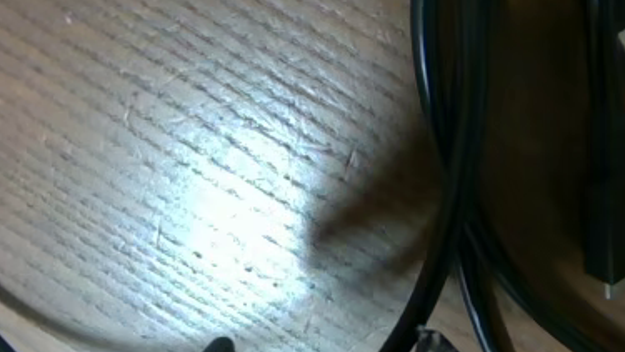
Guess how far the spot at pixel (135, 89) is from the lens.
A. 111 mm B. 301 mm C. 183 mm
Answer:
A. 111 mm
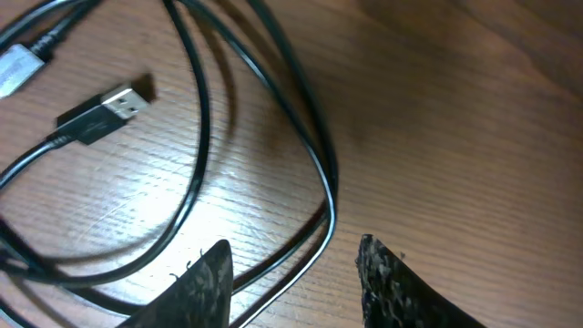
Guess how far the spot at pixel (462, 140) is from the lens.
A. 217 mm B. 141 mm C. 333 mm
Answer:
B. 141 mm
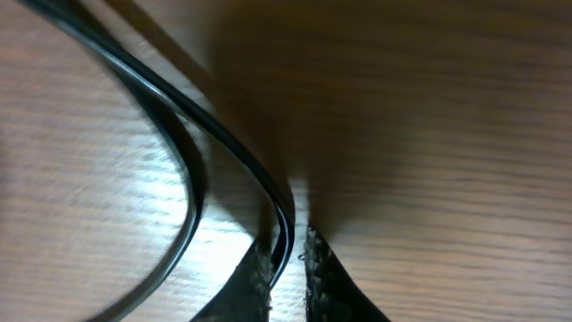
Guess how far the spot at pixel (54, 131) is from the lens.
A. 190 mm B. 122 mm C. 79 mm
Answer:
C. 79 mm
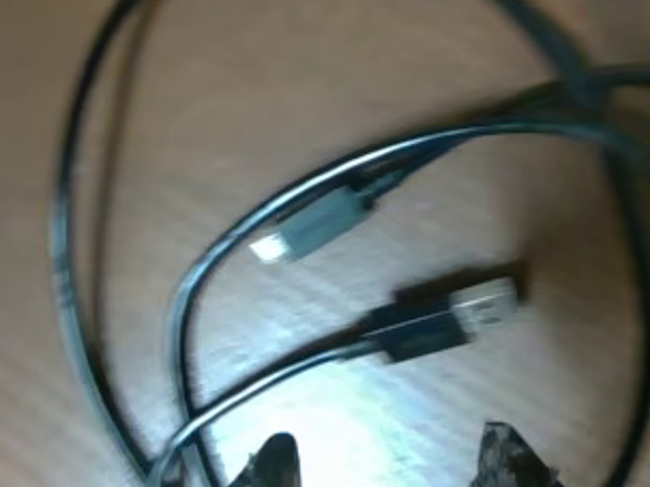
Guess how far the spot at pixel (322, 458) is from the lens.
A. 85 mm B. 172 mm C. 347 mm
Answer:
B. 172 mm
